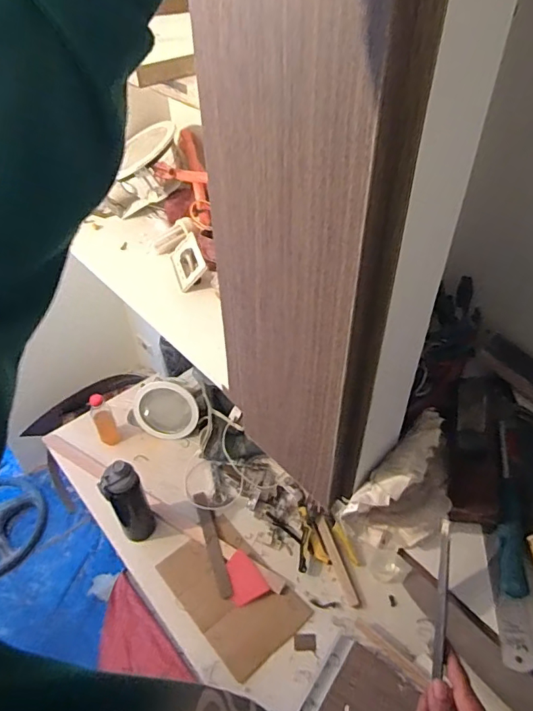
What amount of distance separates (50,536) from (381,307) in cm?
222.6

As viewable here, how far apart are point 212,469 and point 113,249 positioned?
639mm

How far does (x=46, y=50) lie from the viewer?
201 millimetres

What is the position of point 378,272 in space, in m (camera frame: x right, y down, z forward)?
(0.085, -0.063, 0.366)

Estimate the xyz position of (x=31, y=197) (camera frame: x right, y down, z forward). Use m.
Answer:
(-0.110, -0.074, 0.227)

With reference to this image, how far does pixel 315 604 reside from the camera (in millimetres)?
1082

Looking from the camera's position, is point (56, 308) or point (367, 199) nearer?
point (367, 199)

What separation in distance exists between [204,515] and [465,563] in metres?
0.813

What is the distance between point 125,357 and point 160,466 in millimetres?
1109

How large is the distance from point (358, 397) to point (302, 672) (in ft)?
2.629

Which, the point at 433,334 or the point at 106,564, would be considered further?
the point at 106,564

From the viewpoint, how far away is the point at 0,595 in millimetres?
2021

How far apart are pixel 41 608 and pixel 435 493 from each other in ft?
6.482

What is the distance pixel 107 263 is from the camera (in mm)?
952

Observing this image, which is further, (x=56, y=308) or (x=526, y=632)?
(x=56, y=308)

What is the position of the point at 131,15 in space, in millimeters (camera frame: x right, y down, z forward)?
(-60, -153, 218)

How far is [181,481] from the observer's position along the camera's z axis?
4.364 feet

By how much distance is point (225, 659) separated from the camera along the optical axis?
1.012 metres

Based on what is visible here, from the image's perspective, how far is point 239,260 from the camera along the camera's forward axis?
471 mm

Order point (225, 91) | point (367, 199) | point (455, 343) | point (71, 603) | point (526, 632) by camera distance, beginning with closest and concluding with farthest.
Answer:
point (367, 199) → point (225, 91) → point (526, 632) → point (455, 343) → point (71, 603)

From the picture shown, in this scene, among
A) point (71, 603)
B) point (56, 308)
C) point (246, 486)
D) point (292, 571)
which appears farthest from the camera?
point (56, 308)

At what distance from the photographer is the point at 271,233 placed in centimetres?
41.3

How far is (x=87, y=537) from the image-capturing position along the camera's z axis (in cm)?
212.7
